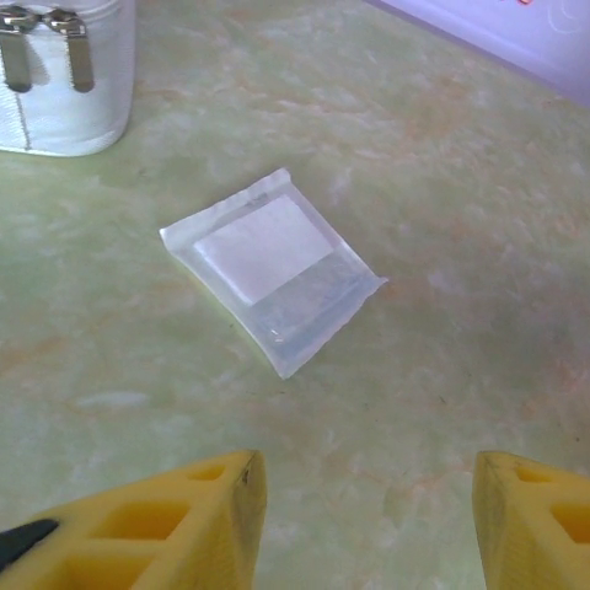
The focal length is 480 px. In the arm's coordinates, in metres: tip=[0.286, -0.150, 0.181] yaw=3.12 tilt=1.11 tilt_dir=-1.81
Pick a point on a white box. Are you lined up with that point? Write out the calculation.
White box: at (51, 74)
Going straight down, the gripper lands at: (223, 527)
Offset right in the image ≈ -0.126 m
Offset up in the image ≈ 0.183 m
Image right, in the arm's axes = (cos(yaw), sin(yaw)) = (cos(3.12), sin(3.12)) = (-1.000, 0.022)
Image up, in the arm's axes = (-sin(yaw), cos(yaw)) = (-0.022, -1.000)
Move = offset right * image right + offset up * image up = -0.126 * (-1.000, 0.022) + 0.183 * (-0.022, -1.000) = (0.122, -0.186) m
New position = tip + move = (0.286, -0.150) + (0.122, -0.186) = (0.408, -0.336) m
Length of the move = sqrt(0.122^2 + (-0.186)^2) = 0.222 m
Lined up (within 0.02 m)? 0.222 >= 0.02, so no
